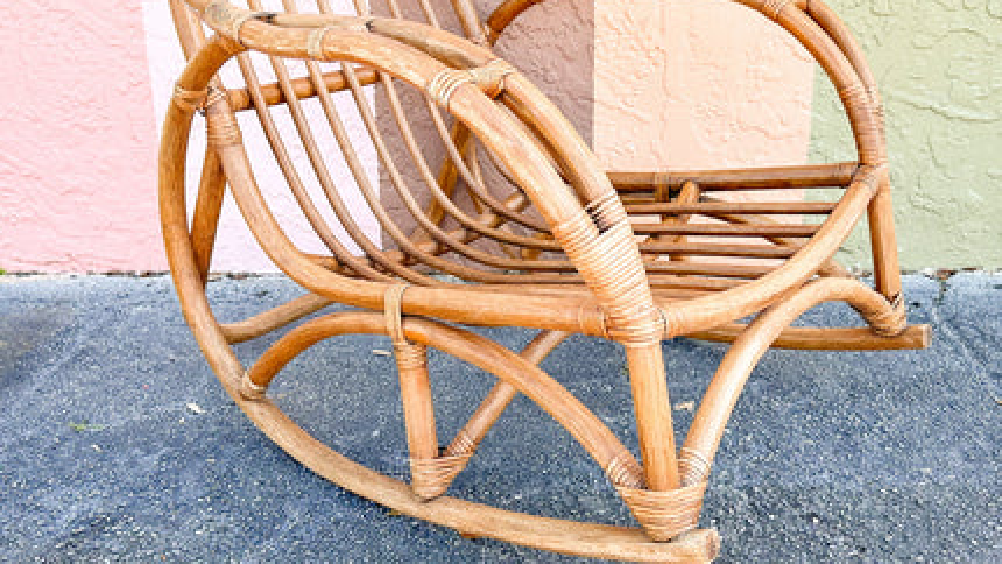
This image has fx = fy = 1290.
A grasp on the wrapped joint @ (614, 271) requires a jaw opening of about 4.9 cm.
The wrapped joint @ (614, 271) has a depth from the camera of 107.8 cm.
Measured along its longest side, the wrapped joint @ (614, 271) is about 12.6 cm.
